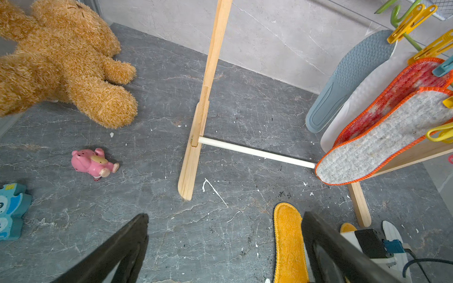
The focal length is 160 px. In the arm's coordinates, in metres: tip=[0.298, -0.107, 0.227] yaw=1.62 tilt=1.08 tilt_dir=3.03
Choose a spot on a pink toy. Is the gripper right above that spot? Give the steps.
Pink toy: pixel (92, 162)
Spot straight below the gripper: (190, 239)
Offset right in the image: about -0.170 m
Offset up in the image: about 0.095 m
Image right, in the arm's axes = (cos(yaw), sin(yaw)) = (cos(1.62), sin(1.62)) = (-0.049, 0.999)
Image up, in the arm's axes = (-sin(yaw), cos(yaw)) = (-0.999, -0.049)
Move = offset right * image right + offset up * image up = -0.170 * (-0.049, 0.999) + 0.095 * (-0.999, -0.049) = (-0.087, -0.174) m
Target = tip + move = (0.298, -0.107) + (-0.087, -0.174) = (0.211, -0.281) m
Length of the move = sqrt((-0.087)^2 + (-0.174)^2) = 0.195 m
Lined up (within 0.02 m)? 0.195 >= 0.02, so no
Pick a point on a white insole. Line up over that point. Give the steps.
White insole: pixel (360, 97)
Spot straight below the gripper: (190, 239)
Offset right in the image: about 0.294 m
Offset up in the image: about 0.222 m
Image right, in the arm's axes = (cos(yaw), sin(yaw)) = (cos(1.62), sin(1.62)) = (-0.049, 0.999)
Image up, in the arm's axes = (-sin(yaw), cos(yaw)) = (-0.999, -0.049)
Move = offset right * image right + offset up * image up = 0.294 * (-0.049, 0.999) + 0.222 * (-0.999, -0.049) = (-0.236, 0.283) m
Target = tip + move = (0.298, -0.107) + (-0.236, 0.283) = (0.062, 0.176) m
Length of the move = sqrt((-0.236)^2 + 0.283^2) = 0.368 m
Lined up before moving (within 0.02 m)? 0.368 >= 0.02, so no
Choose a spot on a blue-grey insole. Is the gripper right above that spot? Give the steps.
Blue-grey insole: pixel (353, 78)
Spot straight below the gripper: (190, 239)
Offset right in the image: about 0.293 m
Offset up in the image: about 0.268 m
Image right, in the arm's axes = (cos(yaw), sin(yaw)) = (cos(1.62), sin(1.62)) = (-0.049, 0.999)
Image up, in the arm's axes = (-sin(yaw), cos(yaw)) = (-0.999, -0.049)
Move = offset right * image right + offset up * image up = 0.293 * (-0.049, 0.999) + 0.268 * (-0.999, -0.049) = (-0.282, 0.280) m
Target = tip + move = (0.298, -0.107) + (-0.282, 0.280) = (0.016, 0.173) m
Length of the move = sqrt((-0.282)^2 + 0.280^2) = 0.397 m
Lined up (within 0.02 m)? 0.397 >= 0.02, so no
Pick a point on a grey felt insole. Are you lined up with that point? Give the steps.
Grey felt insole: pixel (382, 137)
Spot straight below the gripper: (190, 239)
Offset right in the image: about 0.286 m
Offset up in the image: about 0.132 m
Image right, in the arm's axes = (cos(yaw), sin(yaw)) = (cos(1.62), sin(1.62)) = (-0.049, 0.999)
Image up, in the arm's axes = (-sin(yaw), cos(yaw)) = (-0.999, -0.049)
Move = offset right * image right + offset up * image up = 0.286 * (-0.049, 0.999) + 0.132 * (-0.999, -0.049) = (-0.146, 0.279) m
Target = tip + move = (0.298, -0.107) + (-0.146, 0.279) = (0.152, 0.172) m
Length of the move = sqrt((-0.146)^2 + 0.279^2) = 0.315 m
Lined up (within 0.02 m)? 0.315 >= 0.02, so no
